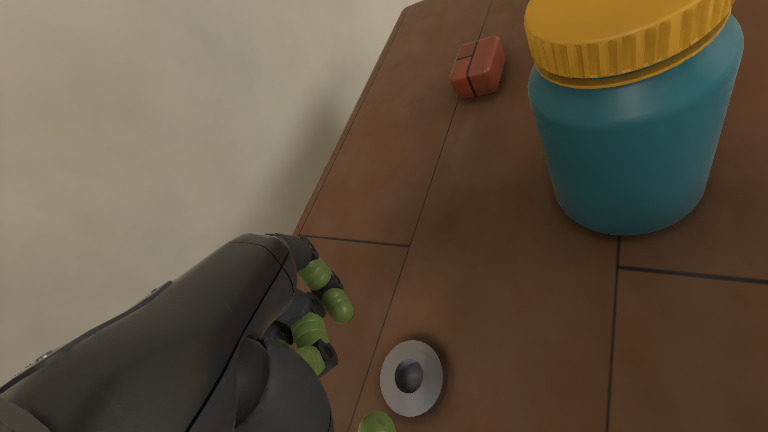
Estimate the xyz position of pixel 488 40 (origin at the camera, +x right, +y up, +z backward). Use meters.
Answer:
(0.098, 0.164, -0.316)

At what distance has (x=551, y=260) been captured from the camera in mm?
214

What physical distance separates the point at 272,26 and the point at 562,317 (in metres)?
0.615

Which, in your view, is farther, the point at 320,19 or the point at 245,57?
the point at 320,19

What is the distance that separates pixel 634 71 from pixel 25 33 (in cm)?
52.8

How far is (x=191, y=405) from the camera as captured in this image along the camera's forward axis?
0.067 metres

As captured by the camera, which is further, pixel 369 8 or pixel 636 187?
pixel 369 8

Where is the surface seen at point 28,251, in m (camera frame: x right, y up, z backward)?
(-0.372, -0.037, -0.355)

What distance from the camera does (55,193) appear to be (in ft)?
1.212

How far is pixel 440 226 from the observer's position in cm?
27.1

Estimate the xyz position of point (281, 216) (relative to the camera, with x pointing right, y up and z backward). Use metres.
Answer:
(-0.183, -0.001, -0.604)

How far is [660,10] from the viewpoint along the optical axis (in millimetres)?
106

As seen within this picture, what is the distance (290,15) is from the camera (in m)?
0.606

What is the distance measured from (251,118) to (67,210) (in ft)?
0.883

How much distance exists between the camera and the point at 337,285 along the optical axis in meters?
0.189

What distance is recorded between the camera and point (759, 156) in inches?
7.30

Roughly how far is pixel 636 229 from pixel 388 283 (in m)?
0.165

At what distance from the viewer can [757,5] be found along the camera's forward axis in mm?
231

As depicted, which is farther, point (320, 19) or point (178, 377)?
point (320, 19)

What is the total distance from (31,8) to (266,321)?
1.571 feet

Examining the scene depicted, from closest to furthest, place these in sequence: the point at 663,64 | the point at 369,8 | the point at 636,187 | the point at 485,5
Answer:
the point at 663,64
the point at 636,187
the point at 485,5
the point at 369,8

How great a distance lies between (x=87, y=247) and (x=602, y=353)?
0.507m

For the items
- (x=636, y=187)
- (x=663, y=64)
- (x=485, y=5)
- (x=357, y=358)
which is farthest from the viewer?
(x=485, y=5)
